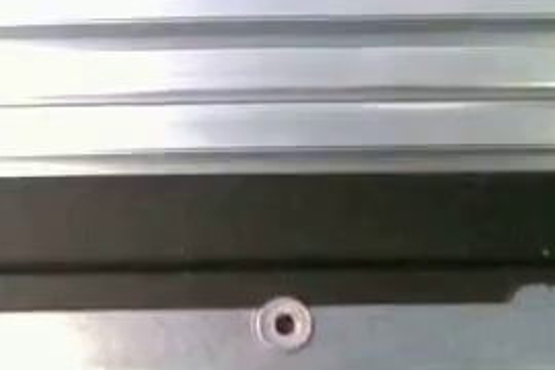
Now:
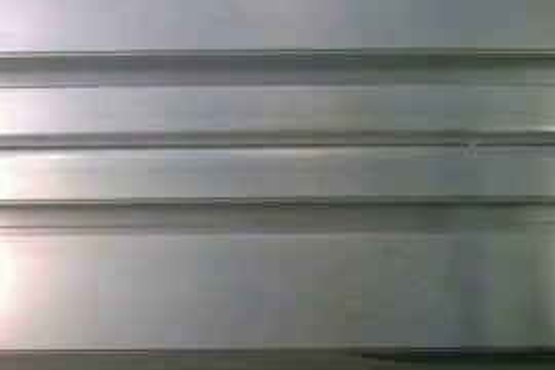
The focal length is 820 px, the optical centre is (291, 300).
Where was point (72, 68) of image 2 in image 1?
[326, 30]
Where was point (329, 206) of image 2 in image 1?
[543, 150]
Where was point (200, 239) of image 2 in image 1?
hidden
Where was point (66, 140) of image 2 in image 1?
[319, 93]
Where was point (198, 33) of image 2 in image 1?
out of view
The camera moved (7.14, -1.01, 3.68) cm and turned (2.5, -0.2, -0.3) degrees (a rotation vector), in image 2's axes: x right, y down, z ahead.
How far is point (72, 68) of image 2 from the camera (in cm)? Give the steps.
Same point in image 1: (326, 30)
Lens distortion: small
Corrected for the turn = (326, 30) rotated by (-2.5, 0.2, 0.3) degrees = (330, 69)
Disparity in x = 330 - 72 = 258 px
Pixels from centre = 330 - 291 = 39 px
Depth = (focal length * move right - pixels from centre * move ahead) / disparity = (820 * 7.14 - 39 * 3.68) / 258 = (5854.8 - 143.52) / 258 = 5711.28 / 258 = 22.1 cm
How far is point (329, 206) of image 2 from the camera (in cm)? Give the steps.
Same point in image 1: (543, 150)
Lens distortion: small
Corrected for the turn = (543, 150) rotated by (-2.5, 0.2, 0.3) degrees = (545, 188)
Disparity in x = 545 - 329 = 216 px
Pixels from centre = 545 - 291 = 254 px
Depth = (focal length * move right - pixels from centre * move ahead) / disparity = (820 * 7.14 - 254 * 3.68) / 216 = (5854.8 - 934.72) / 216 = 4920.08 / 216 = 22.8 cm
